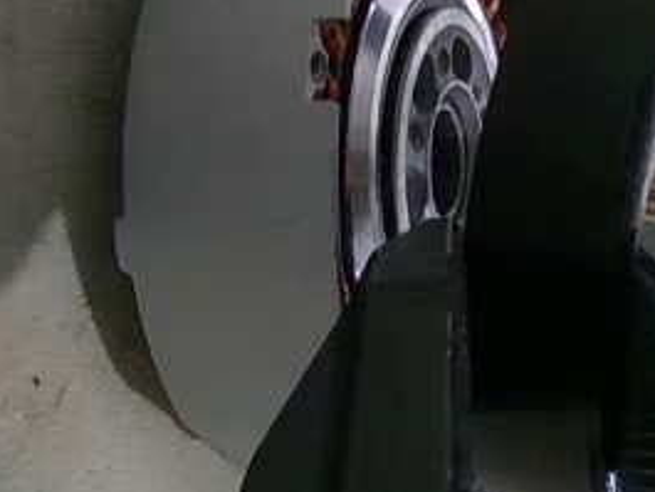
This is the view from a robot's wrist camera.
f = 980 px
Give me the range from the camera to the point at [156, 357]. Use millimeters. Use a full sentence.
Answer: The depth of the point at [156, 357] is 118 millimeters.
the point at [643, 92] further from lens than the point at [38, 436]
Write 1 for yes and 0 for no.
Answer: 0
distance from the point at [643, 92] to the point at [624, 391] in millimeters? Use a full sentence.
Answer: As the crow flies, the point at [643, 92] to the point at [624, 391] is 26 millimeters.
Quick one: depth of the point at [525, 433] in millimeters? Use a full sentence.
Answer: The point at [525, 433] is at a depth of 88 millimeters.
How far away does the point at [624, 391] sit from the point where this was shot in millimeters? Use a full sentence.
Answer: Seen from the camera, the point at [624, 391] lies at a depth of 81 millimeters.
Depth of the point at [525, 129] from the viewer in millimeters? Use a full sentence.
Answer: From the lens, the point at [525, 129] is about 88 millimeters away.
